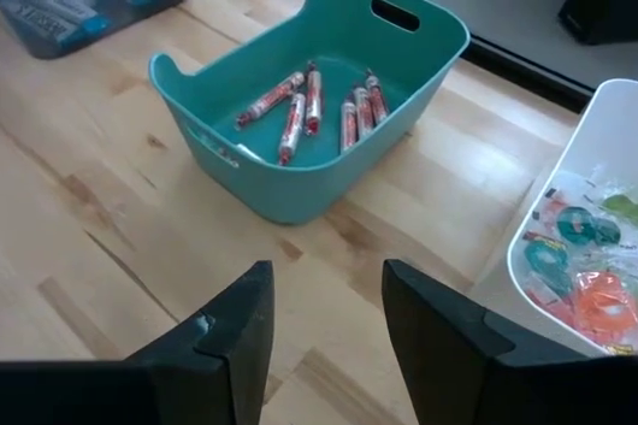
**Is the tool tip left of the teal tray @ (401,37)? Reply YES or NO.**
YES

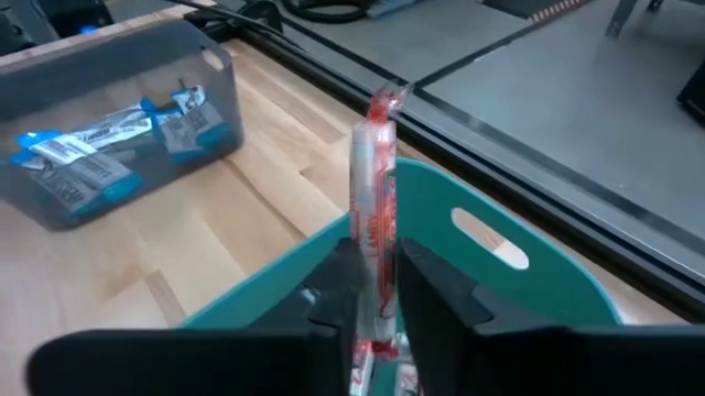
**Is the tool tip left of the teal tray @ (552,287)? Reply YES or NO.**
YES

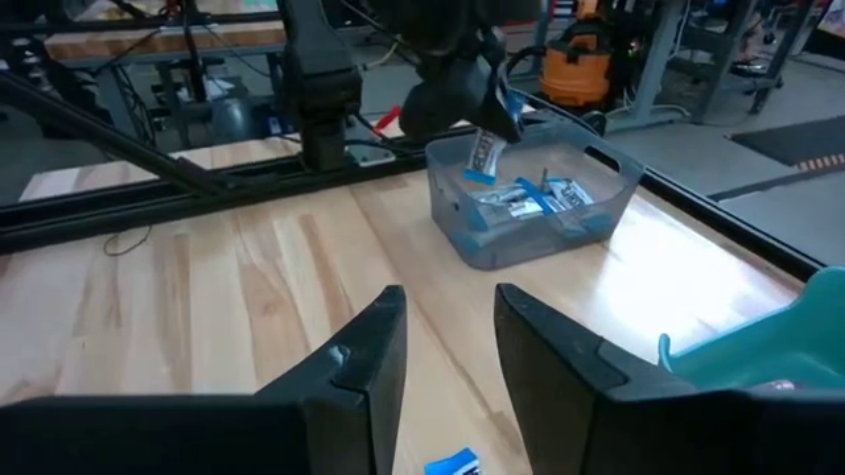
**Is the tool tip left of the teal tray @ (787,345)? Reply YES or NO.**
YES

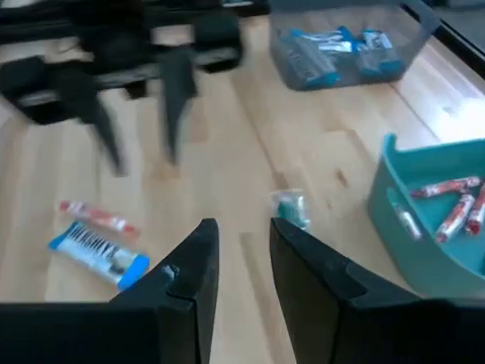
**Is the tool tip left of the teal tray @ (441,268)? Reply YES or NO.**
YES

